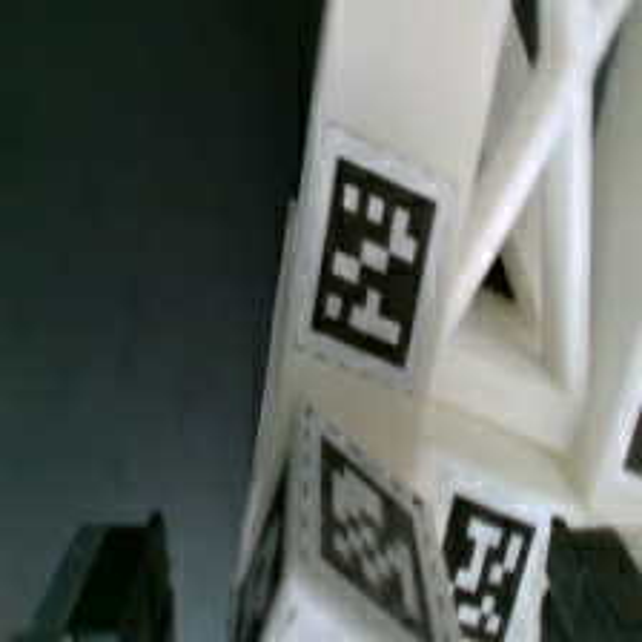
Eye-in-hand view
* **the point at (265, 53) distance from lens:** 17.3 cm
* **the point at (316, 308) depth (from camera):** 8.7 cm
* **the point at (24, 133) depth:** 17.4 cm
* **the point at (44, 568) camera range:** 21.2 cm
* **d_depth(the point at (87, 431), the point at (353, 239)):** 11.5 cm
